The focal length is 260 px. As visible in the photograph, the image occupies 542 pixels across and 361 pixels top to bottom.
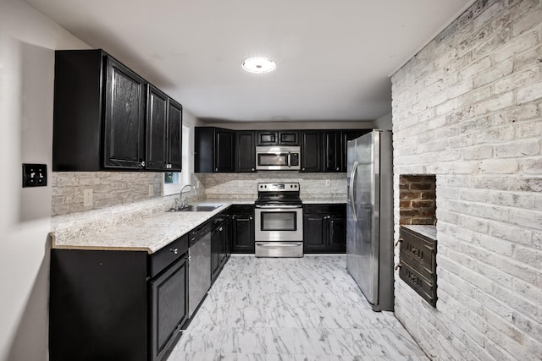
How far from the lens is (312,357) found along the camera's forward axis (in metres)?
1.90

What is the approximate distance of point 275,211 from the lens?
166 inches

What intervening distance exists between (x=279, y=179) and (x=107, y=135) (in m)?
3.47

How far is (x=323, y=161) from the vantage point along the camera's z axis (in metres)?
4.59

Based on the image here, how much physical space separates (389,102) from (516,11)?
2.41 meters

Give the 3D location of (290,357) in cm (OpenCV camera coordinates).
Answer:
(15, 131, 191)

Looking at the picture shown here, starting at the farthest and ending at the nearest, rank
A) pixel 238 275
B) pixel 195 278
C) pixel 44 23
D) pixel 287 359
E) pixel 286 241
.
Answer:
pixel 286 241, pixel 238 275, pixel 195 278, pixel 287 359, pixel 44 23

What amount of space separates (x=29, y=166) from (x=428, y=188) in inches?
116

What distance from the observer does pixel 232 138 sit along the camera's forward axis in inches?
182

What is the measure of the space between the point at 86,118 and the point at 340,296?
2843mm

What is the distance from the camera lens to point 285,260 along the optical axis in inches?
161

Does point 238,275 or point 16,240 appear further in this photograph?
point 238,275

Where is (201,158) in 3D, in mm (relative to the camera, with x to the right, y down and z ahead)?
(-1194, -376, 4406)

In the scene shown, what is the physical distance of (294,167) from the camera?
4570mm

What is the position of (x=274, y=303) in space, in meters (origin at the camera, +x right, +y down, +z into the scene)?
(0.04, 1.29, 2.71)

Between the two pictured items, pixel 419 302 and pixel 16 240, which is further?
pixel 419 302

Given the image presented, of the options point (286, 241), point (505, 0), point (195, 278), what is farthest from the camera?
point (286, 241)

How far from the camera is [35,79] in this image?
1502 millimetres

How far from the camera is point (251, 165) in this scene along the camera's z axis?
4637mm

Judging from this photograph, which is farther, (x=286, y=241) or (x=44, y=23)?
(x=286, y=241)

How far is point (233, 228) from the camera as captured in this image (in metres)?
4.27

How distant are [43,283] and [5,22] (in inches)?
57.5

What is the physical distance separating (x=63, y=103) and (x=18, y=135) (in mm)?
331
